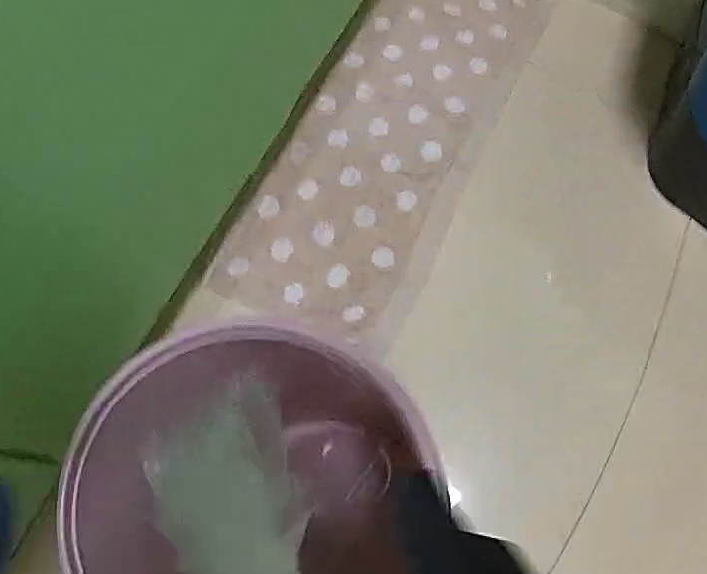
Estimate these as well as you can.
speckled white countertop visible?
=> No
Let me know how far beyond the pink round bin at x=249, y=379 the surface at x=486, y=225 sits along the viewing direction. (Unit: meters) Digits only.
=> 0.292
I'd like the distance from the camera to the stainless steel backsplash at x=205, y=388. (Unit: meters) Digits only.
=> No stainless steel backsplash in view
